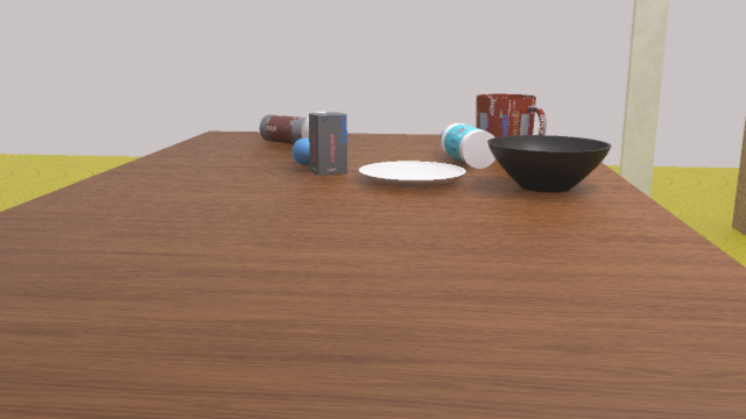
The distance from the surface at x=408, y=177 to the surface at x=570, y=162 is 21.8cm.
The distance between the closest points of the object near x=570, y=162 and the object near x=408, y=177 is 4.2cm.
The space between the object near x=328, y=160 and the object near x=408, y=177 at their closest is 3.2cm.
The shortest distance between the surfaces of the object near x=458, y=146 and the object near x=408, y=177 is 4.9cm.
